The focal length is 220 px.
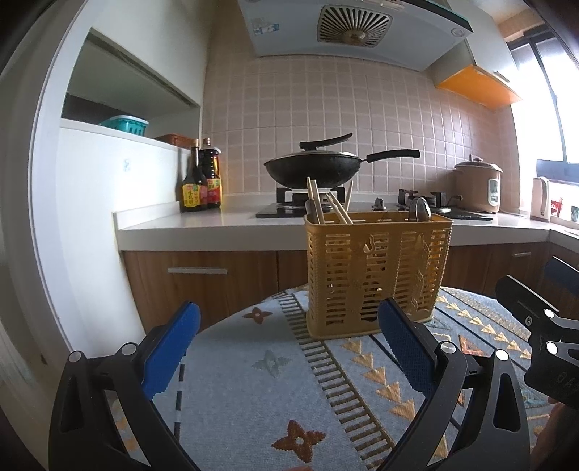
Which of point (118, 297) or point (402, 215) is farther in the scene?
point (118, 297)

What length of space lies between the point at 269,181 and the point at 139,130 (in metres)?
0.605

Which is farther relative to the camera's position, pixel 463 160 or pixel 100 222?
pixel 463 160

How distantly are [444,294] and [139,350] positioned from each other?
423 millimetres

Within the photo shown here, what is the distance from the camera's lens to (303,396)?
17.3 centimetres

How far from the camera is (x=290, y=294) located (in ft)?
1.226

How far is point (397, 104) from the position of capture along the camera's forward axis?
0.870 metres

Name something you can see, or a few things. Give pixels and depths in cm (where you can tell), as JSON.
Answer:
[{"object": "tan slatted utensil basket", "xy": [376, 271], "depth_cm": 23.4}, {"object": "kitchen counter", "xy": [202, 225], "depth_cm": 43.2}, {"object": "rice cooker", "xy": [477, 184], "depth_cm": 73.5}, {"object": "metal spoon", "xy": [419, 209], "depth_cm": 27.0}, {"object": "kettle", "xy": [541, 198]}, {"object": "black wok", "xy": [314, 169], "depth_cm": 58.8}]

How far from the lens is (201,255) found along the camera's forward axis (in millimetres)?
437

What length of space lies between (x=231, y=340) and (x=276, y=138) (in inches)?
35.20

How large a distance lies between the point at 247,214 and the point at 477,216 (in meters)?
0.740

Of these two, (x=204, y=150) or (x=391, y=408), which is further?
(x=204, y=150)

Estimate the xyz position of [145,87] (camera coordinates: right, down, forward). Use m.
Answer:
(-0.537, -0.570, 0.551)

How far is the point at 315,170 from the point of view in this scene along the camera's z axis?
23.30 inches

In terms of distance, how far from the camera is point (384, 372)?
0.624ft

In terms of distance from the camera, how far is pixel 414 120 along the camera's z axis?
88.3cm

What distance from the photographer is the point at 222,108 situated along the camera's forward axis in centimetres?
89.5

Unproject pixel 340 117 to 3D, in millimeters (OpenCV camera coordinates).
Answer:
(236, -568, 901)
